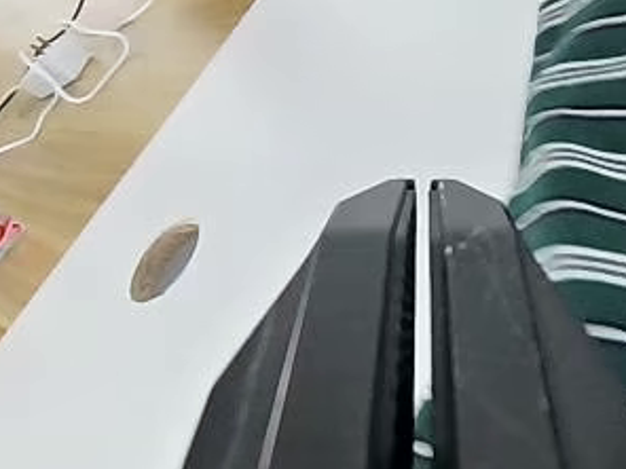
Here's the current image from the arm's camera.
> the depth at the wooden desk at pixel column 37, row 155? Use mm. Just the number.
637
> the depth at pixel column 197, row 186? Use mm. Just the number.
390
> the depth at pixel column 94, row 438? Use mm. Just the number.
316
